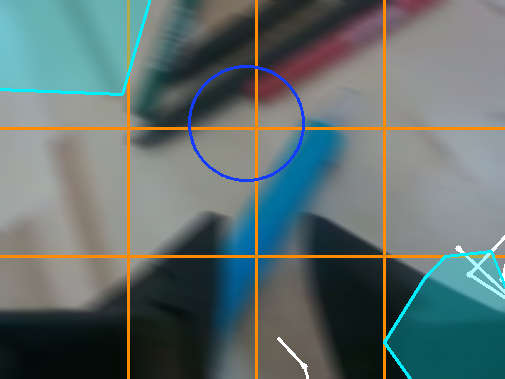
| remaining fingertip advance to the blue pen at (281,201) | 0.8 inches. |
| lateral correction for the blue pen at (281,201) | 0.3 inches right. |
